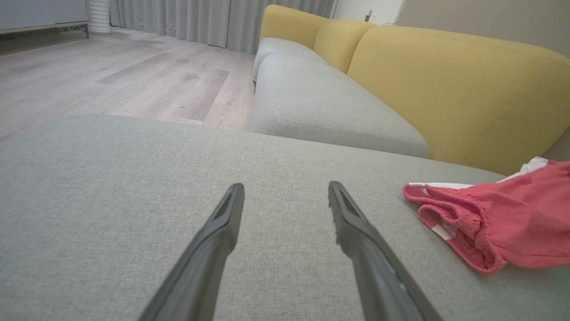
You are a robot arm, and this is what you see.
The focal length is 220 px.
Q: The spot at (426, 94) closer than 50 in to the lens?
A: yes
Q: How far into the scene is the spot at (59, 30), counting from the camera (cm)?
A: 216.4 cm
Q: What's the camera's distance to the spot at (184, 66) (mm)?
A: 1985 mm
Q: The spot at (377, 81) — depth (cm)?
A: 114.9 cm
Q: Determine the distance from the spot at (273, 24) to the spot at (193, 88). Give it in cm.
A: 150.4 cm
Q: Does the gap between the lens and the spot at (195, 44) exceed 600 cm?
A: no
